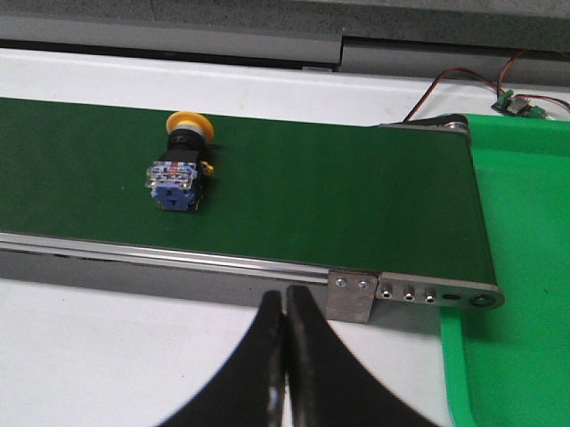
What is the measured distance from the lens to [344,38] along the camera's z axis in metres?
0.528

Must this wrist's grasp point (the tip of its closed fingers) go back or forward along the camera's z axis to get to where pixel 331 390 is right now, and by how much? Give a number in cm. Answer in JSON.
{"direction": "back", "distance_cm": 4.8}

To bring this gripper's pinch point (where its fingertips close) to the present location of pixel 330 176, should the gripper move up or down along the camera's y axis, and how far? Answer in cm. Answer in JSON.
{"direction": "up", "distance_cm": 5.3}

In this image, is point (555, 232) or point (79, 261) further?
point (555, 232)

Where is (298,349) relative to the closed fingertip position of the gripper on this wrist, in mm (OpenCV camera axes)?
(0, -4, -33)

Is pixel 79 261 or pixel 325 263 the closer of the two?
pixel 325 263

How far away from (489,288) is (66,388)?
29.6 cm

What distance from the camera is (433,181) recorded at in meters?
0.341

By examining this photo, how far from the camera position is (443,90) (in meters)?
0.522

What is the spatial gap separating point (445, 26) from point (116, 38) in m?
0.392

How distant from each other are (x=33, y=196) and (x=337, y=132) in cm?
24.7

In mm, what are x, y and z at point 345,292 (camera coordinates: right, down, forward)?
(44, 63, 309)

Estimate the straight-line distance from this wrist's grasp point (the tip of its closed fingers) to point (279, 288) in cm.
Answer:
20.7

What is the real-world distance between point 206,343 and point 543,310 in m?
0.260

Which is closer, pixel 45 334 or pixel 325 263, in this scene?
pixel 325 263

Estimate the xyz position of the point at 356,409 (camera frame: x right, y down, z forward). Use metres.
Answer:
(0.011, 0.029, 0.063)

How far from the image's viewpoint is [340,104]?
50.9cm

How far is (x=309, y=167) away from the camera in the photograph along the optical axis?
13.89 inches

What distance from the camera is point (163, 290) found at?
34.9cm

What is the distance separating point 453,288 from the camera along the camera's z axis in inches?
11.17

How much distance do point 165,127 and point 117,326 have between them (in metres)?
0.169

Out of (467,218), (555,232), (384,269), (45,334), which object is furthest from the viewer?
(555,232)

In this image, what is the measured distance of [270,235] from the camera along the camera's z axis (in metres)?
0.312

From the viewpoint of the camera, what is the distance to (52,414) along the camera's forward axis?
30.2cm

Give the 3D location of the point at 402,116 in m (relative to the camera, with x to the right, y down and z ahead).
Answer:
(0.135, -0.097, 0.494)

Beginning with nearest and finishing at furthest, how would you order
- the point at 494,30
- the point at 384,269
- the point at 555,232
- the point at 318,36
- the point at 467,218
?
the point at 384,269 → the point at 467,218 → the point at 555,232 → the point at 494,30 → the point at 318,36

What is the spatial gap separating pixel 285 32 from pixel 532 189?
0.312 m
